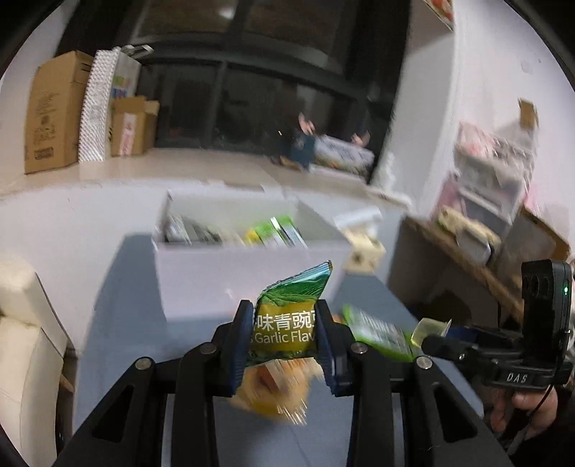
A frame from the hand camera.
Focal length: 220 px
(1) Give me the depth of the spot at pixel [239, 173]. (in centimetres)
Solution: About 56.3 centimetres from the camera.
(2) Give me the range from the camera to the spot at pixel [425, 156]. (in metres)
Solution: Estimated at 0.660 metres.
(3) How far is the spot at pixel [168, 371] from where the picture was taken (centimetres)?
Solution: Its depth is about 6.8 centimetres.
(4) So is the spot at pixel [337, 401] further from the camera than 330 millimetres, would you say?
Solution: No.
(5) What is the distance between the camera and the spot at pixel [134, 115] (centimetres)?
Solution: Roughly 50.6 centimetres.
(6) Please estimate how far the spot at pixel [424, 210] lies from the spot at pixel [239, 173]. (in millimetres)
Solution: About 695 millimetres apart.
